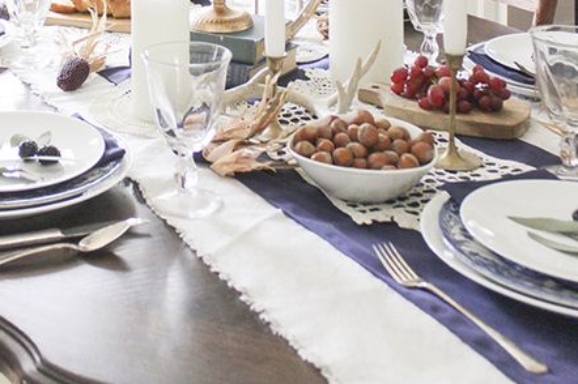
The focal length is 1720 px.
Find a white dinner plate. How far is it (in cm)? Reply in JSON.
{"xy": [11, 209], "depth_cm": 176.9}
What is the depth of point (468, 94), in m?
2.094
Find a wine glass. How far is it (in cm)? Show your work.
Position in the image: (187, 115)
Edges: (186, 43), (187, 216)
Apparent size = √((187 − 186)² + (216 − 43)²) = 173 px
Physical size ≈ 18.0 cm
Distance = focal length × physical size / apparent size = 1720 × 18.0 / 173 = 179.0 cm
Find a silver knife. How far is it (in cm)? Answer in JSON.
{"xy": [9, 240], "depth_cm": 172.7}
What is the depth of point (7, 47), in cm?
256.4
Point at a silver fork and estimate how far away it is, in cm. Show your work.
Position in the image: (420, 284)
Edges: (374, 248), (545, 372)
Apparent size = √((545 − 374)² + (372 − 248)²) = 211 px
Physical size ≈ 20.3 cm
Distance = focal length × physical size / apparent size = 1720 × 20.3 / 211 = 165.5 cm
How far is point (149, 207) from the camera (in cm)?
183.5
